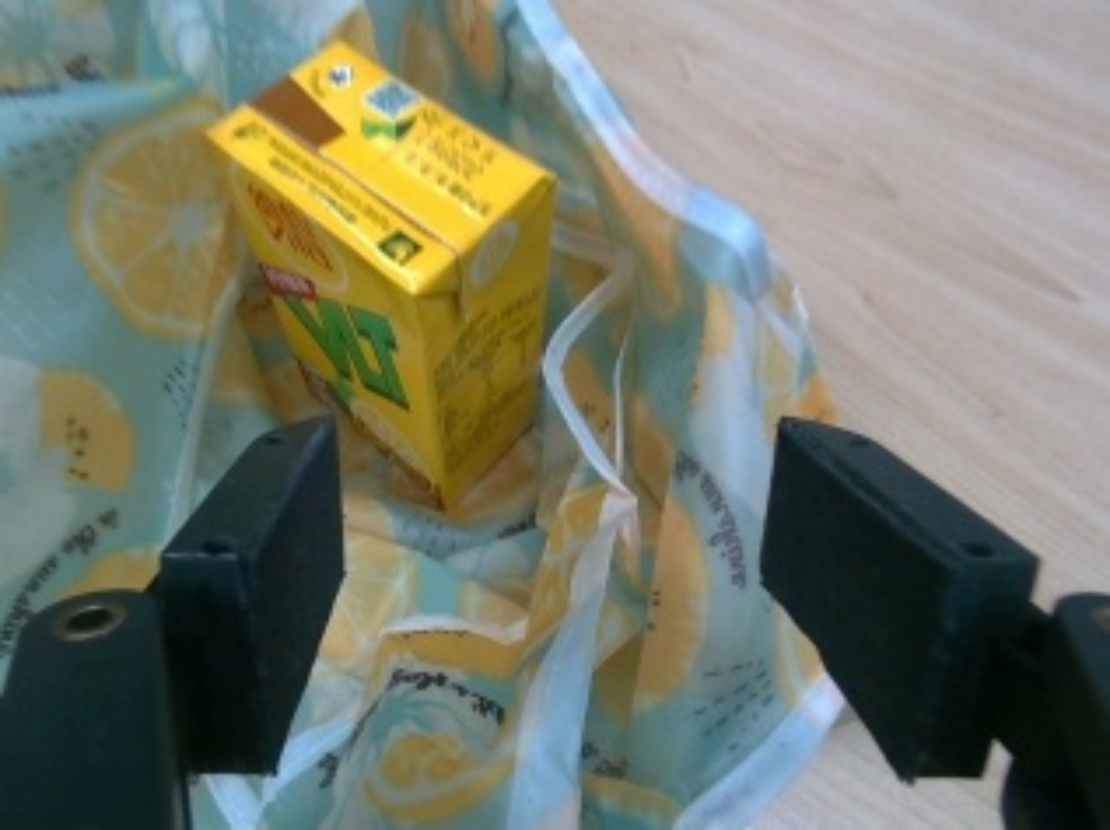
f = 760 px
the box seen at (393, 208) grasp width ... 9.9 cm.
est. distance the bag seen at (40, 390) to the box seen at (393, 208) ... 7.9 cm.
